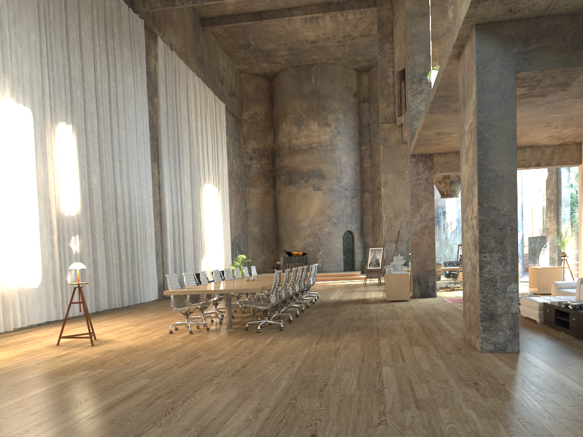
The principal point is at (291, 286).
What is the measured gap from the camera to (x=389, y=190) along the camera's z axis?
2032cm

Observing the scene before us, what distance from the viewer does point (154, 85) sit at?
53.9 feet

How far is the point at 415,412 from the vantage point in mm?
3848

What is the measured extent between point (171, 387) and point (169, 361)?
4.33 feet

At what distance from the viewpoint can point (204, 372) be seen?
553cm

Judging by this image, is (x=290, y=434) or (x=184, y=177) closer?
(x=290, y=434)

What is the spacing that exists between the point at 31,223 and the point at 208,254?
10.9 metres

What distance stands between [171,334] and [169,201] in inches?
372

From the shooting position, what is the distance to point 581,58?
18.5 ft

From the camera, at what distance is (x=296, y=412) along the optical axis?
3.96 meters

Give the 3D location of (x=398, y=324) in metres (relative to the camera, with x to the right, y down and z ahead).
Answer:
(1.87, 0.66, 8.73)

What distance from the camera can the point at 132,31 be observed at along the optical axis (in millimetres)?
14741

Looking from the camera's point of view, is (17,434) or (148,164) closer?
(17,434)

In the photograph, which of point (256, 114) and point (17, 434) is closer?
point (17, 434)

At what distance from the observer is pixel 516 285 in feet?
19.4

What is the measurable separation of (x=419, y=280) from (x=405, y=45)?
21.2ft

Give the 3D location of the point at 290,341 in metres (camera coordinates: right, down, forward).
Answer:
(-0.02, 0.82, 7.34)

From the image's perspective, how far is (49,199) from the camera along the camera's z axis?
35.1ft

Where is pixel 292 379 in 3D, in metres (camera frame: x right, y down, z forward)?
(0.01, 0.94, 5.04)

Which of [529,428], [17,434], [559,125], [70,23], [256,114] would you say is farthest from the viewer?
[256,114]

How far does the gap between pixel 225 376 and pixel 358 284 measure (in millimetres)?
16319

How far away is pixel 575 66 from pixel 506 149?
1.15m

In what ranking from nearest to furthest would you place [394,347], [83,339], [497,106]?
[497,106], [394,347], [83,339]
